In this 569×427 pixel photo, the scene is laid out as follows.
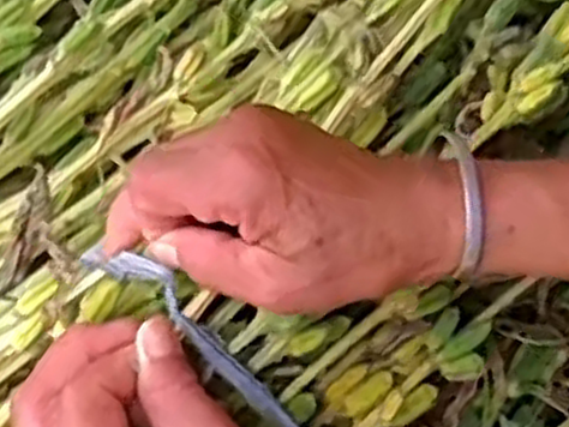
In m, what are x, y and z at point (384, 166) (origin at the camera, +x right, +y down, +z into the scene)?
(0.036, -0.017, 0.344)

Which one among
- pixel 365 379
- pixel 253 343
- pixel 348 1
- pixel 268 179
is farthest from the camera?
pixel 348 1

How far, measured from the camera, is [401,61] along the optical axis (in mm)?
413

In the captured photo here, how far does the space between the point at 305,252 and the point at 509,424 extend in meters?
0.20

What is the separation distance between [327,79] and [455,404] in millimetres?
180

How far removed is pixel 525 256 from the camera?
1.107 ft

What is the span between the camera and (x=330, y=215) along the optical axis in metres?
0.32

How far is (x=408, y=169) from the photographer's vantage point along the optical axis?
34.3 centimetres

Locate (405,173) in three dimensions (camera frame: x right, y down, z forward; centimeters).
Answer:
(4.4, -1.5, 34.1)

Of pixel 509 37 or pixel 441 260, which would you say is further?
pixel 509 37

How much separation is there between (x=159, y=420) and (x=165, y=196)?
0.08m

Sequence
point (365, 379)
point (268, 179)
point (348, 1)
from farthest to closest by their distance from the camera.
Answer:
point (348, 1), point (365, 379), point (268, 179)

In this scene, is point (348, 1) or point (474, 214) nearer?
point (474, 214)

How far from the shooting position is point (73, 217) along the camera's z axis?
0.49 meters

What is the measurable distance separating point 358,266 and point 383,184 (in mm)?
32

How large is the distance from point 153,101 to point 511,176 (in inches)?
9.18

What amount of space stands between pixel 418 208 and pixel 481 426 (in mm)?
182

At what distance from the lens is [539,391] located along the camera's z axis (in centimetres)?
48.1

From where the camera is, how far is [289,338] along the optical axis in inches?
15.22

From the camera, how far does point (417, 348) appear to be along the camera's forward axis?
0.43 metres

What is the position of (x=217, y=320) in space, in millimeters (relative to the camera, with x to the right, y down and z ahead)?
(-26, 43, 377)

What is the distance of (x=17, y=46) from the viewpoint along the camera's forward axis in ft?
1.69
